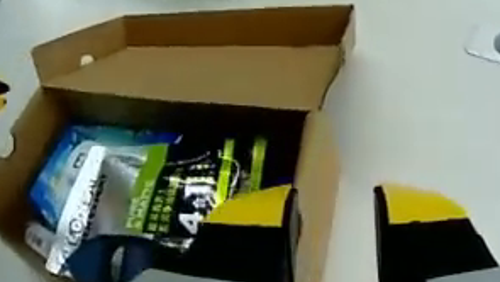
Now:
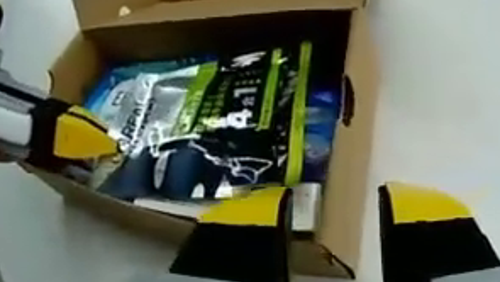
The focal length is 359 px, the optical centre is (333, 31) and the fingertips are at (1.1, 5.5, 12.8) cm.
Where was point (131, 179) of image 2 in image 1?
[88, 267]
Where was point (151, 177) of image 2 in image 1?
[108, 271]
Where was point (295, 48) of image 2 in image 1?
[249, 146]
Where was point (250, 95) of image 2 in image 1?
[201, 196]
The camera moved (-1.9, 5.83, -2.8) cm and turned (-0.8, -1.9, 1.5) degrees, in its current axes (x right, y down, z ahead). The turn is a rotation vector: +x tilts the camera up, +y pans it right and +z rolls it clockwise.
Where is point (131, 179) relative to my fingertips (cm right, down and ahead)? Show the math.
In image 1: (88, 267)
Lens distortion: too large to triangulate
Depth ≈ 18.3 cm
Right of the camera ≈ -12.6 cm
Down from the camera ≈ 9.2 cm
Offset = (right, down, depth) − fingertips = (-12.6, 9.2, 18.3) − (1.1, 5.5, 12.8) = (-13.7, 3.7, 5.5) cm
Between the fingers? no
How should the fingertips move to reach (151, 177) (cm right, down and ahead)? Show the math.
In image 1: (108, 271)
Lens distortion: too large to triangulate
Depth ≈ 18.2 cm
Right of the camera ≈ -10.9 cm
Down from the camera ≈ 8.7 cm
Offset = (right, down, depth) − fingertips = (-10.9, 8.7, 18.2) − (1.1, 5.5, 12.8) = (-12.0, 3.2, 5.4) cm
Between the fingers? no
